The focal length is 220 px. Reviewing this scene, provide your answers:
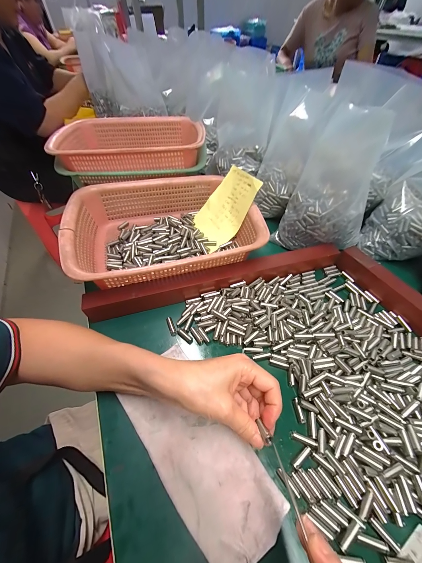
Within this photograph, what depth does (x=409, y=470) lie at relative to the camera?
211 millimetres

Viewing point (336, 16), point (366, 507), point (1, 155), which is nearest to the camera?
point (366, 507)

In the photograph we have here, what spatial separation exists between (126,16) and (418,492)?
69.74 inches

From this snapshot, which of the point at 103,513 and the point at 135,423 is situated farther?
the point at 103,513

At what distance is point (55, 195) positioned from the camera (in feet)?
3.17

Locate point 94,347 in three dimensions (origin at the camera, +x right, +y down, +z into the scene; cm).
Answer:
(-12.5, 7.1, 23.6)

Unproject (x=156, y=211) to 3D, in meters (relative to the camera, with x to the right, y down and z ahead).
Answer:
(-0.111, -0.142, 0.444)

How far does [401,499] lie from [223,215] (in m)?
0.42

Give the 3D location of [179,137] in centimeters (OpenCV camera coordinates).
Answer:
(-8.1, -36.7, 55.7)

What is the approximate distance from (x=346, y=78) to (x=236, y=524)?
2.151 feet

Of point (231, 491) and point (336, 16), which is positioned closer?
point (231, 491)

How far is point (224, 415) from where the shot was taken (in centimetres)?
19.3

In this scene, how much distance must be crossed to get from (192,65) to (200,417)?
0.80 m

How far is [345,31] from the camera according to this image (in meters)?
0.99

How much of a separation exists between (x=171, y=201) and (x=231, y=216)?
129 mm

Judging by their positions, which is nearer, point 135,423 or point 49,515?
point 135,423

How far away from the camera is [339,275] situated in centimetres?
37.7

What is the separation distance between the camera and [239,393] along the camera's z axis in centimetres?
23.8

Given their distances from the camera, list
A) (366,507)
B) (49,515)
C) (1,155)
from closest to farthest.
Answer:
(366,507), (49,515), (1,155)

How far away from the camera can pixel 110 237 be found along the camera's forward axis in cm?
41.6

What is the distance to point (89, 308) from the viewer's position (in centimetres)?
28.3

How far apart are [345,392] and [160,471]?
0.21 meters

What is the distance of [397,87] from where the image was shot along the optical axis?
1.112 feet
